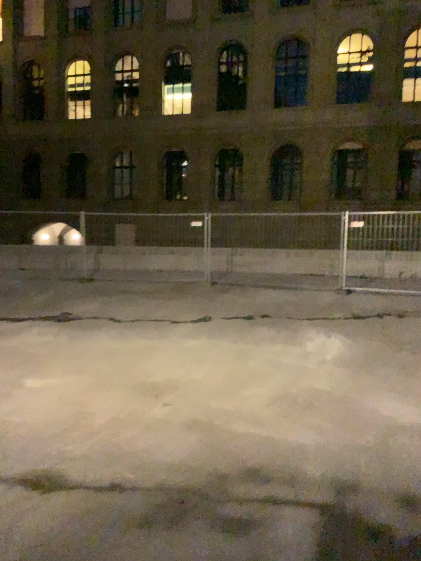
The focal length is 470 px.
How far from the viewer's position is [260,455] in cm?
329

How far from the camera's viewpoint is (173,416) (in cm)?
400

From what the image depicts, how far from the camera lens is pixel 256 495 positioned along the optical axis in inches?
110

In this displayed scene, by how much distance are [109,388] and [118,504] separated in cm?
199

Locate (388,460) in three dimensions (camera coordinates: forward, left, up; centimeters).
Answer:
(318, -121, -126)

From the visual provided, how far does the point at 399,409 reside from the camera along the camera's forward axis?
4.02 m

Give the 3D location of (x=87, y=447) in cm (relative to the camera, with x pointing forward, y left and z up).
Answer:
(344, 89, -126)

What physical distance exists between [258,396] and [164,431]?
1112 millimetres

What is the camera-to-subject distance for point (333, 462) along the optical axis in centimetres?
318

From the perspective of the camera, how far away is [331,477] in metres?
2.97

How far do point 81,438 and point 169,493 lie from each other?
3.44 feet

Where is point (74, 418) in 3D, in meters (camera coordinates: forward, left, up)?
(3.93, 1.13, -1.21)

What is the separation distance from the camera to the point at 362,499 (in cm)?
272

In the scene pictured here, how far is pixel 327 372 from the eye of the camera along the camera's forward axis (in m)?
4.94

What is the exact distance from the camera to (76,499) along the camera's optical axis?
277 cm
